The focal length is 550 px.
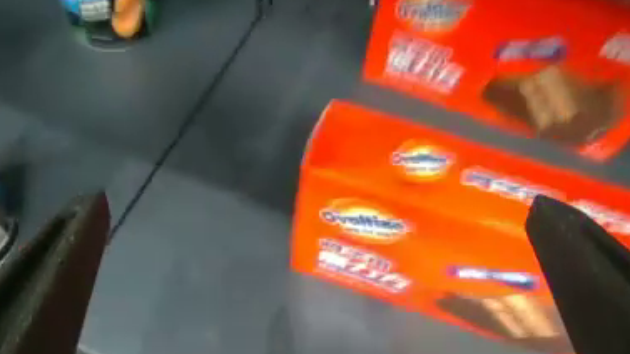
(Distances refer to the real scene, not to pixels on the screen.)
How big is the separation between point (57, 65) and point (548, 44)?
12.48 inches

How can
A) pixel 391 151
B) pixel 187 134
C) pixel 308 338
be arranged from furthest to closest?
1. pixel 187 134
2. pixel 308 338
3. pixel 391 151

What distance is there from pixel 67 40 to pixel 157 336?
239mm

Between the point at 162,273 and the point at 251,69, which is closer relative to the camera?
the point at 162,273

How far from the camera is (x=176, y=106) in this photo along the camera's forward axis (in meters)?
0.369

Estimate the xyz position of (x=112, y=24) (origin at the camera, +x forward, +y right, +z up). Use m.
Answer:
(0.379, -0.140, 0.105)

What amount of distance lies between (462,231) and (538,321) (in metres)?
0.079

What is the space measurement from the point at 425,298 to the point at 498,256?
0.207ft

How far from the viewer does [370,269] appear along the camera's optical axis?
0.276m

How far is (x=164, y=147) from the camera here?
1.143 feet

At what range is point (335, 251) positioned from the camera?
0.272 m

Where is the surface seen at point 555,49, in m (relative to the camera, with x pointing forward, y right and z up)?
(0.321, 0.134, 0.071)

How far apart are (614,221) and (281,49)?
25.6 centimetres

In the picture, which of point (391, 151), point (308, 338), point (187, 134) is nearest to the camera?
point (391, 151)

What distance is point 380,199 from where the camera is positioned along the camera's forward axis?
0.736 ft

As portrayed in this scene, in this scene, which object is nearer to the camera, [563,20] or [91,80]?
[563,20]

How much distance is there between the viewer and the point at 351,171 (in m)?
0.223

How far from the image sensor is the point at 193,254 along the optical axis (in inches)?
12.11

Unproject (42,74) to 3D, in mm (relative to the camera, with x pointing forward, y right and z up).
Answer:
(375, -190, 71)

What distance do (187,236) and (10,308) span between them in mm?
231

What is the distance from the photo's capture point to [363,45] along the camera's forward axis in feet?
1.334

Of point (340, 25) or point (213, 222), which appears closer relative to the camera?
point (213, 222)

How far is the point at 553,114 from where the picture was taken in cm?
35.7
